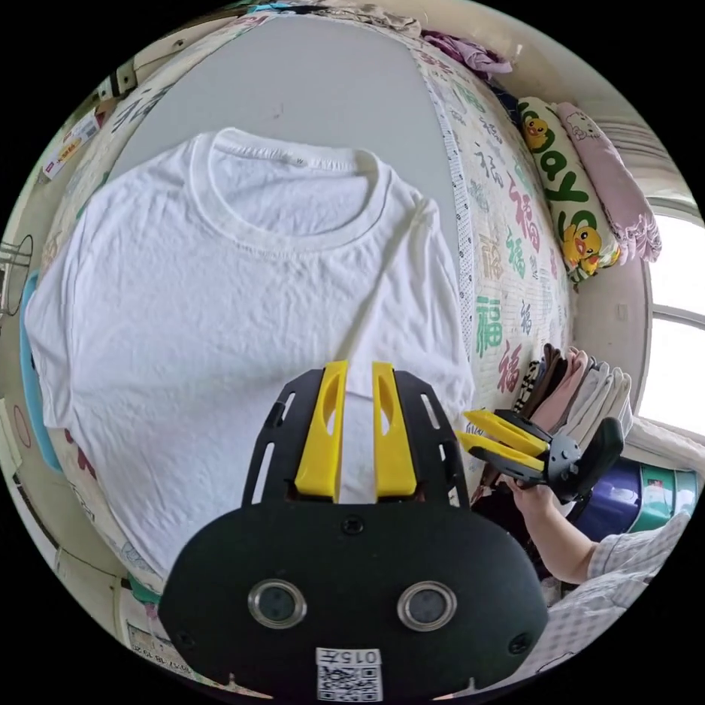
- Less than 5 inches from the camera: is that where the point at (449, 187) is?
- No.
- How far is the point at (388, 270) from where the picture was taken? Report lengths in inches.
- It's about 8.2 inches away.
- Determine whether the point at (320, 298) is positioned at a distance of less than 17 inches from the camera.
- Yes.
